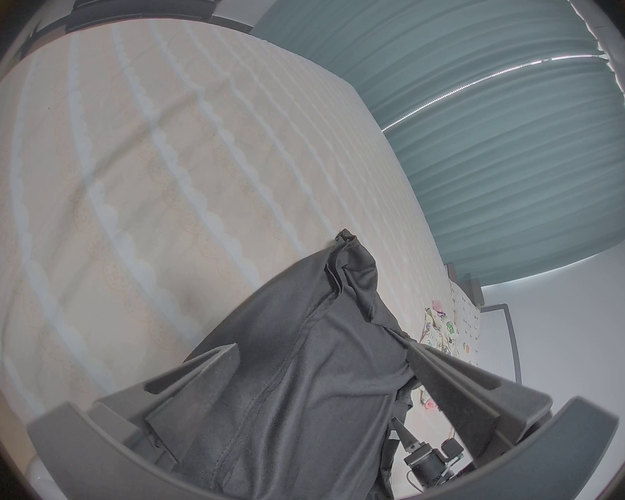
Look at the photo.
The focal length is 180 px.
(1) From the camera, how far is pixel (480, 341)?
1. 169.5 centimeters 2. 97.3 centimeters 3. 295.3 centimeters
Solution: 2
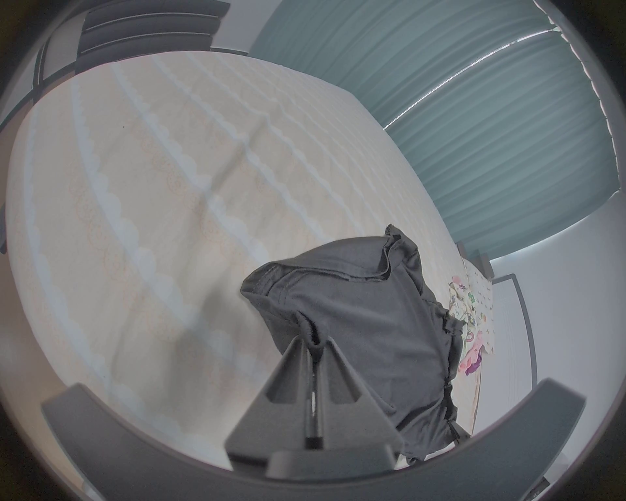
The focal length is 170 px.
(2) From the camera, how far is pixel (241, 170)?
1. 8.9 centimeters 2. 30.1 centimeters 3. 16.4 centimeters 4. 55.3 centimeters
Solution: 3
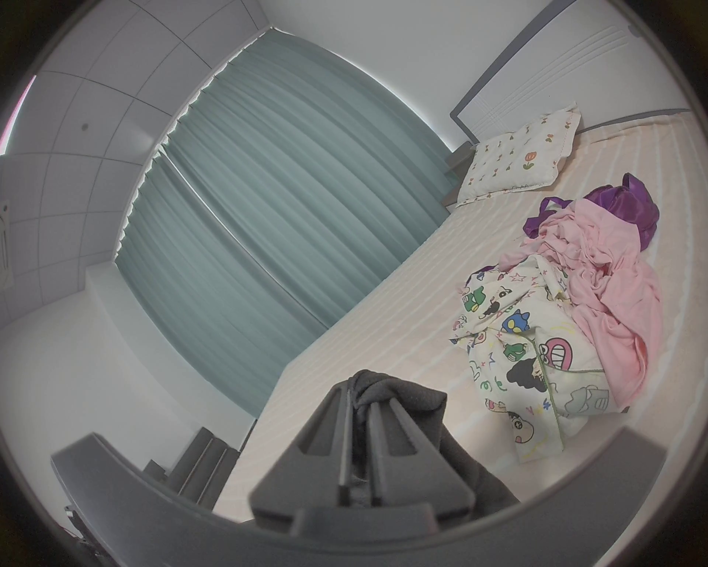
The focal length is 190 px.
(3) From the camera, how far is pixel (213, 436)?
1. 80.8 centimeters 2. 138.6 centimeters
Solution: 2
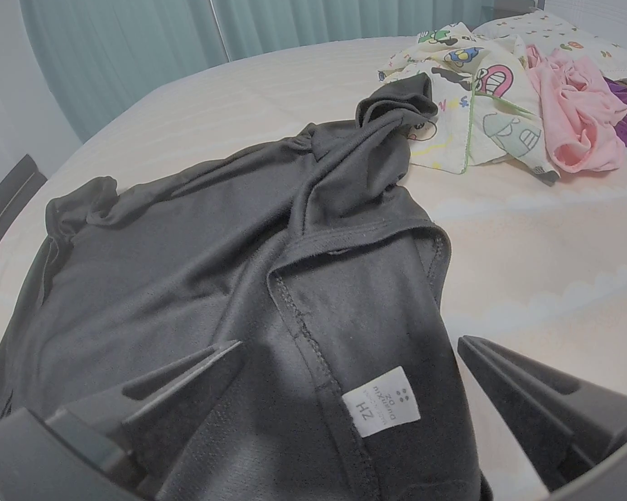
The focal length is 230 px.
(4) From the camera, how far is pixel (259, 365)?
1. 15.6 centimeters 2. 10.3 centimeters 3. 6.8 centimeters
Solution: 2
